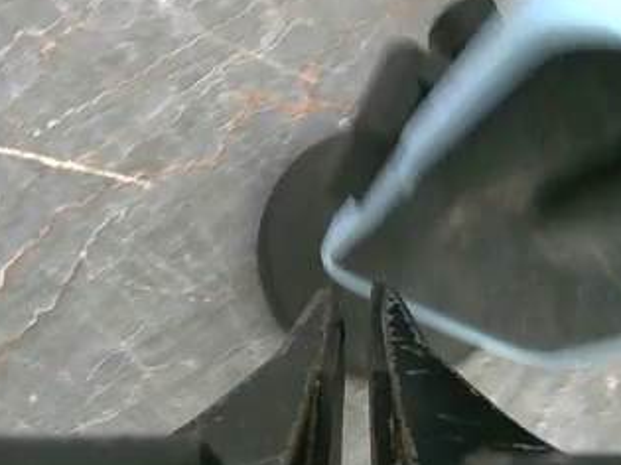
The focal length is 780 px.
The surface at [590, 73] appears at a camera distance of 9 cm.
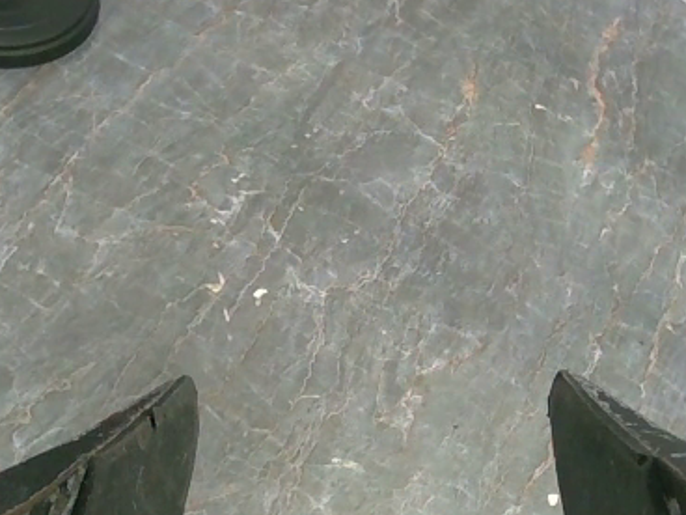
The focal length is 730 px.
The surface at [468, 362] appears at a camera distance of 43 cm.
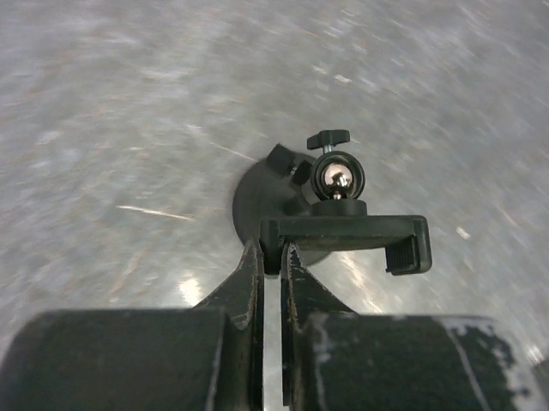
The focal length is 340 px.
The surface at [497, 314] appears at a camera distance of 34 cm.
